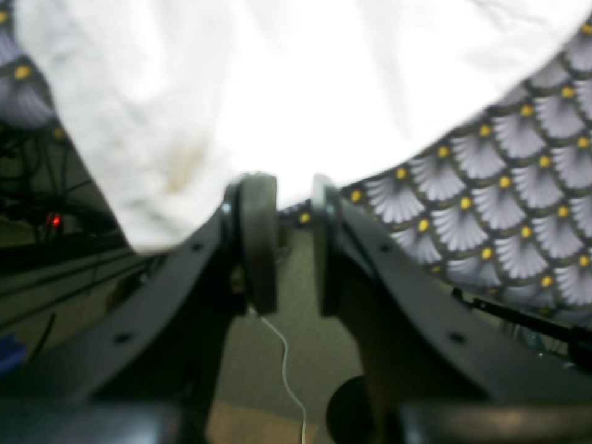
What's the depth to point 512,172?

7 inches

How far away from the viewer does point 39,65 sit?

5 inches

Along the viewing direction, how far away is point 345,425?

36 inches

